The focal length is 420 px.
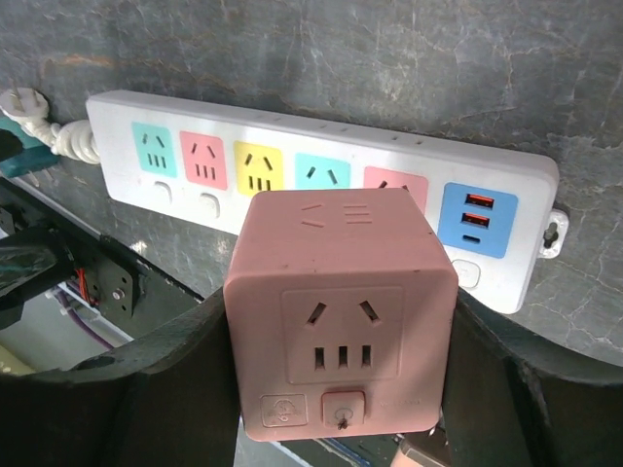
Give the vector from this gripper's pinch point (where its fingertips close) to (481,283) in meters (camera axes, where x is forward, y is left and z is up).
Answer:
(0.060, -0.076, -0.008)

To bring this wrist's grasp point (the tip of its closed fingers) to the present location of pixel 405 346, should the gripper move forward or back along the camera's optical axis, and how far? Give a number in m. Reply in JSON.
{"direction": "back", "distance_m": 0.040}

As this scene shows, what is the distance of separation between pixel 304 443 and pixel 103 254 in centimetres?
26.3

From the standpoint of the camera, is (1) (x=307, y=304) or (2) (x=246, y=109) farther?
(2) (x=246, y=109)

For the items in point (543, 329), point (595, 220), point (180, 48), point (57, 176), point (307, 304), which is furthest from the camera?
point (57, 176)

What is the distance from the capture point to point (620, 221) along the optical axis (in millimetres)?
190

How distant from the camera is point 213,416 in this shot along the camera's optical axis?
0.101 meters

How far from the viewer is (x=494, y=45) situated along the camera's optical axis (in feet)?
0.615

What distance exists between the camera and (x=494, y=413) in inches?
3.19

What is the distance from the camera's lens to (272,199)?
14.4 centimetres

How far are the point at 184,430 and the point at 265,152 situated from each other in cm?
18.0

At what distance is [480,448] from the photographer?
9.0 centimetres

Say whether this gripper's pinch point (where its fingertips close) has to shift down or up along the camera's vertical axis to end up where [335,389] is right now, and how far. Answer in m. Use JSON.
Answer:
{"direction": "down", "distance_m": 0.026}

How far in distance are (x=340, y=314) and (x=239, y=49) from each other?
207mm

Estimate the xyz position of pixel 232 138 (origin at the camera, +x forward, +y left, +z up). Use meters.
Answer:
(0.250, 0.046, 0.055)

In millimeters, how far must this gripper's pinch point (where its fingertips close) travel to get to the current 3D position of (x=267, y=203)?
38

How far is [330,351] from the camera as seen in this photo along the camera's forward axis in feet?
0.360

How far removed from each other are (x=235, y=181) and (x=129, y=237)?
0.608 ft

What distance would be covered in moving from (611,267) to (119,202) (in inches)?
14.71

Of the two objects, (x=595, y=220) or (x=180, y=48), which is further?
(x=180, y=48)

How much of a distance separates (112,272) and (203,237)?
13.4 centimetres

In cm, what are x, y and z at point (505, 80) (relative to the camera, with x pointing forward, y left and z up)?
(19.1, -9.2, 7.3)

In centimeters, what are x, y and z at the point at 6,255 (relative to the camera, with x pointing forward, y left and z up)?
(19.2, 13.1, -0.9)

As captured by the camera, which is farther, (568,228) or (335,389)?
(568,228)

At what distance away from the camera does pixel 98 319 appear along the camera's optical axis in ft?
1.631

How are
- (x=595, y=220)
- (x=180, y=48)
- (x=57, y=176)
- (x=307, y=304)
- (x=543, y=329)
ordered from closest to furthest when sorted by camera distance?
(x=307, y=304) → (x=595, y=220) → (x=543, y=329) → (x=180, y=48) → (x=57, y=176)

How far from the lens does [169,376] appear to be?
7.7cm
